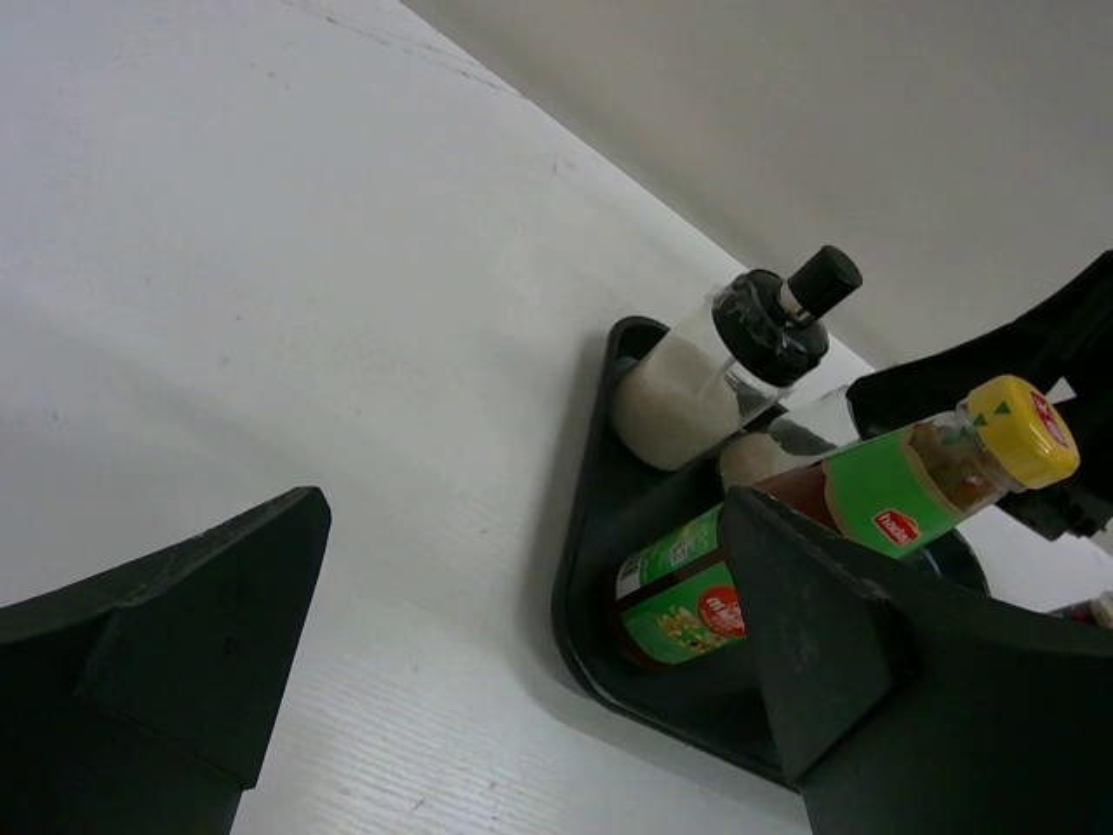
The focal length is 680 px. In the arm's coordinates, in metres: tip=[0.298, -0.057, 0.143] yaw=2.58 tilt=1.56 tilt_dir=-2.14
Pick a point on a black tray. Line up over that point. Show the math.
Black tray: at (632, 503)
Spot straight below the gripper: (322, 671)
Gap right in the image ≈ 0.142 m
Gap up in the image ≈ 0.114 m
Image right, in the arm's axes = (cos(yaw), sin(yaw)) = (cos(2.58), sin(2.58)) = (-0.846, 0.533)
Image up, in the arm's axes = (-sin(yaw), cos(yaw)) = (-0.533, -0.846)
Move = gap right × image right + gap up × image up = 0.142 × (-0.846, 0.533) + 0.114 × (-0.533, -0.846) = (-0.181, -0.021) m
New position = tip + move = (0.298, -0.057) + (-0.181, -0.021) = (0.117, -0.078) m
Distance to move = √((-0.181)² + (-0.021)²) = 0.182 m
Lined up before moving (within 0.02 m)? 0.182 ≥ 0.02, so no
